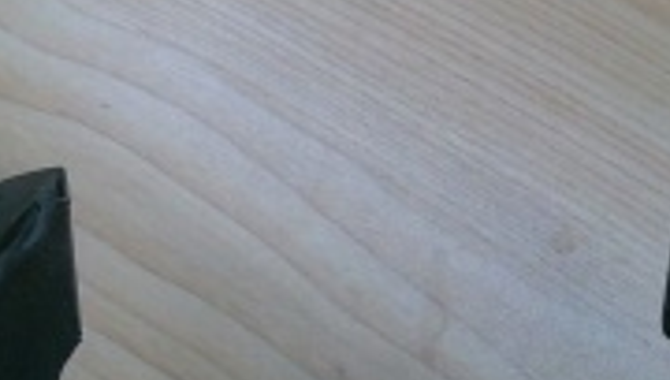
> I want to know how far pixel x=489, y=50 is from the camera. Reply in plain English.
Pixel x=489, y=50 has a depth from the camera of 0.187m.
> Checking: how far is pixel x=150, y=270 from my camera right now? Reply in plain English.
The camera sees pixel x=150, y=270 at a depth of 0.160m.
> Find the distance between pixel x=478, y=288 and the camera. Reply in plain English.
The estimated depth of pixel x=478, y=288 from the camera is 0.163m.
